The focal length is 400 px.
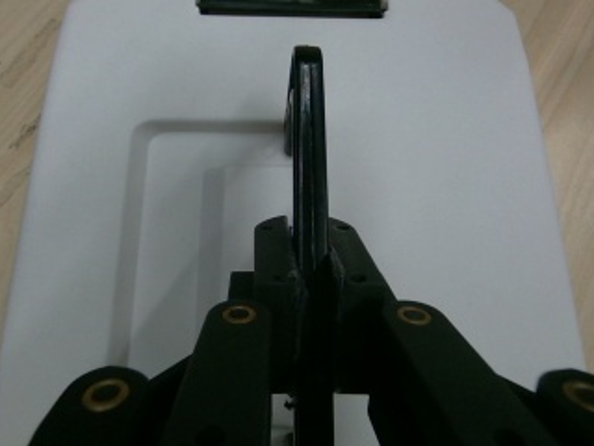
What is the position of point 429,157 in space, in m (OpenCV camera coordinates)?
(0.048, -0.024, 0.150)

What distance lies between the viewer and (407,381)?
0.202 ft

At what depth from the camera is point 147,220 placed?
0.122 m

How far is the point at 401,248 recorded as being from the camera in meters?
0.130

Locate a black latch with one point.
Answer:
[290, 6]

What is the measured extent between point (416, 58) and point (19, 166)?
0.545 ft

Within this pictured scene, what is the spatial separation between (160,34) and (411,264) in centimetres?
11.5

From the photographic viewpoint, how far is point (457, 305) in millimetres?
127

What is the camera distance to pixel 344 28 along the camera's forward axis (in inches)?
6.06

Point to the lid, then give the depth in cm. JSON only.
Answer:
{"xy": [446, 214], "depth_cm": 14.5}

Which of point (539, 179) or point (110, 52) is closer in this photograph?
point (110, 52)

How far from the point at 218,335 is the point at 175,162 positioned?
7.9 centimetres

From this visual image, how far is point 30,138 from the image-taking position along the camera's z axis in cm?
16.2

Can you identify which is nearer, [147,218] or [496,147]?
[147,218]

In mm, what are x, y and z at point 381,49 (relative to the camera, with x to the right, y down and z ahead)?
(32, -66, 156)

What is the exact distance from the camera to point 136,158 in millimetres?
123

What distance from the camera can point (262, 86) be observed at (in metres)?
0.136

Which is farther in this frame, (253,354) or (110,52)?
(110,52)

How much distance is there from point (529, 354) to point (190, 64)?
13.9 centimetres
